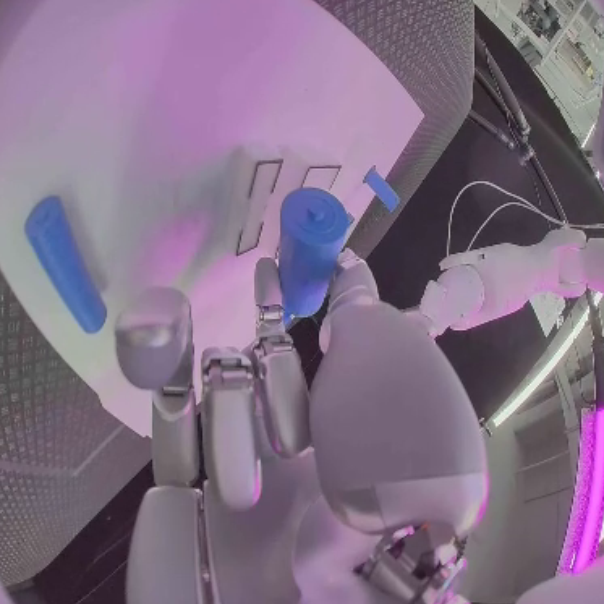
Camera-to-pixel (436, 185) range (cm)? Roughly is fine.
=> 61
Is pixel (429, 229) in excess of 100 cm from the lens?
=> Nope.
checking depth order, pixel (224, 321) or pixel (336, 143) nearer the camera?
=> pixel (336, 143)
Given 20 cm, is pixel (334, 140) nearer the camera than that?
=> Yep.
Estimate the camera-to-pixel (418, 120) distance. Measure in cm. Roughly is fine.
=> 23
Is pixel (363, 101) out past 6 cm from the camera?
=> Yep.
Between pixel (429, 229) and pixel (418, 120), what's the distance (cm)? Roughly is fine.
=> 53
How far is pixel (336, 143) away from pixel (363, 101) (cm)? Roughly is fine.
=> 3
